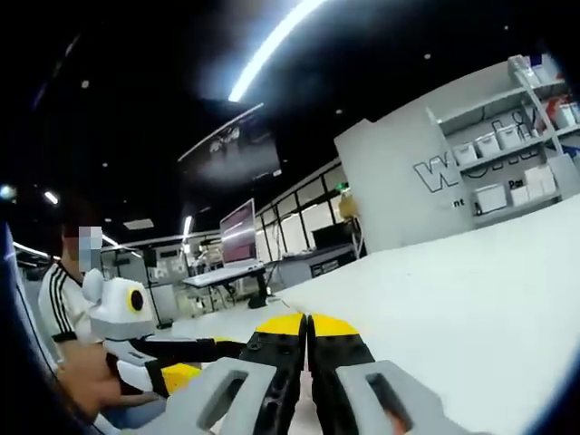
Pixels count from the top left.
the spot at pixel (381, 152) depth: 2.58 m
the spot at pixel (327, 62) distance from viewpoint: 1.58 m
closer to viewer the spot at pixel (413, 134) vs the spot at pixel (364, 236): the spot at pixel (413, 134)
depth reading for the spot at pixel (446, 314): 0.21 m
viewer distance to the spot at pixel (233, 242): 0.81 m
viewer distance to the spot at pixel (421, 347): 0.16 m
